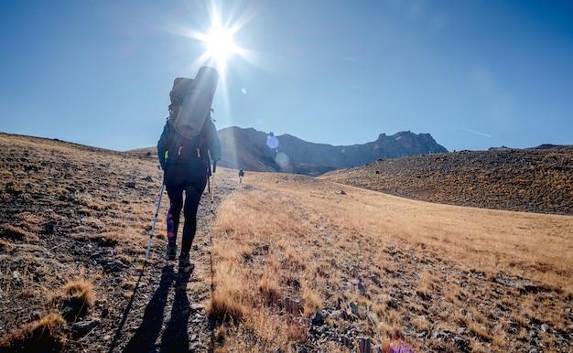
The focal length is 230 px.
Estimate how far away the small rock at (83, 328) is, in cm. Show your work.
Edge pixels: (71, 329), (99, 321)
True size: about 34.6 cm
Apparent size = sqrt((99 - 71)^2 + (329 - 321)^2) = 29 px
Depth = focal length * true size / apparent size = 230 * 34.6 / 29 = 274.4 cm
